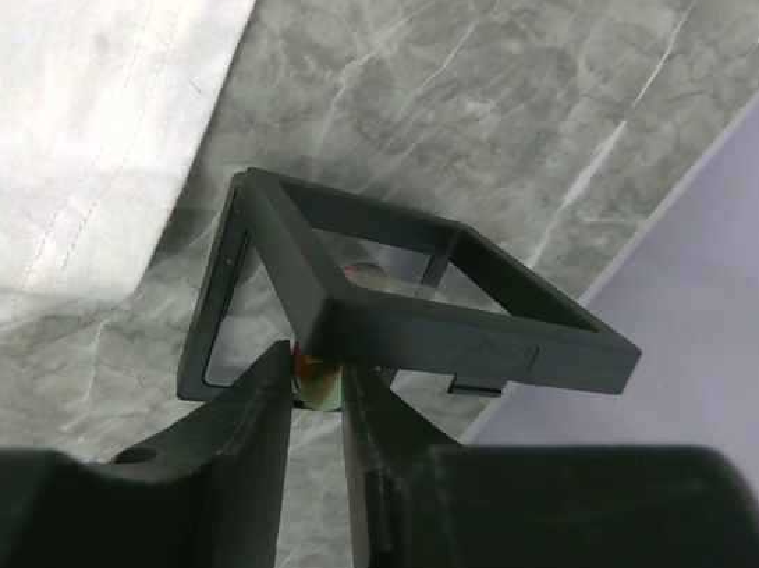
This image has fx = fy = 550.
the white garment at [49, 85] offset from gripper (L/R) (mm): 57 to the left
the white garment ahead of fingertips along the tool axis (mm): 27
